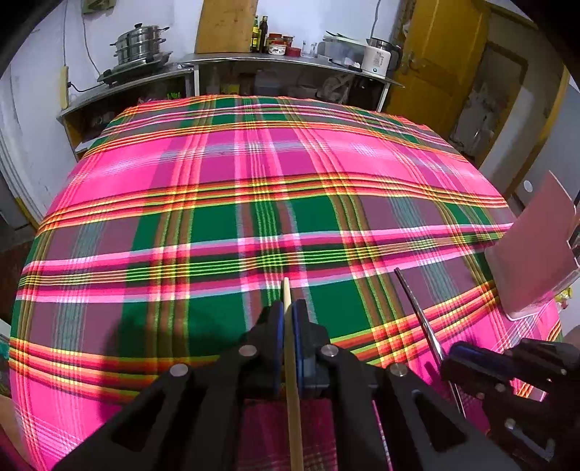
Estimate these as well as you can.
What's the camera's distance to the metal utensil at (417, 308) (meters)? 0.14 meters
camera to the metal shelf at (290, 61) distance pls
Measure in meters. 0.74 meters
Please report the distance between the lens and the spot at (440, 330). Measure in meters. 0.13 meters
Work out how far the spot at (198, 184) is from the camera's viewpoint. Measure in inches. 7 inches
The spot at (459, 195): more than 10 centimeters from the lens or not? yes
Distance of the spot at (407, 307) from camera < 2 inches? no
